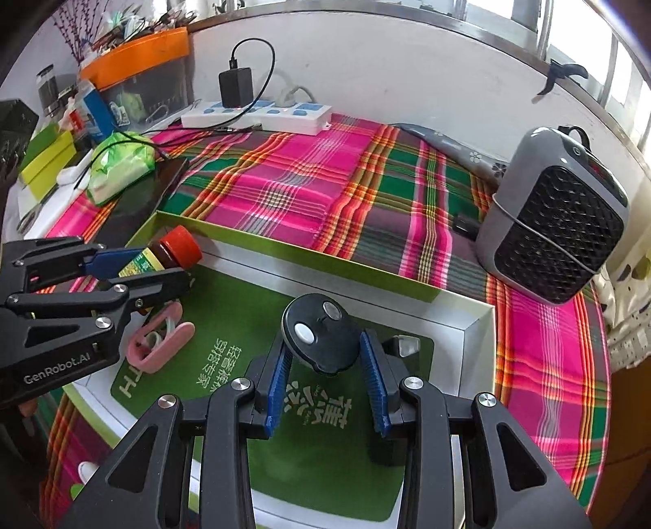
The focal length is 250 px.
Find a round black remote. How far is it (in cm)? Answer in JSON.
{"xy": [320, 331], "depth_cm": 10.6}
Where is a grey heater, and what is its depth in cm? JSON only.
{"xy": [534, 213], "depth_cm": 11.7}
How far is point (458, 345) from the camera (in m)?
0.140
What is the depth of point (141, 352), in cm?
11.3
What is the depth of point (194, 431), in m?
0.061
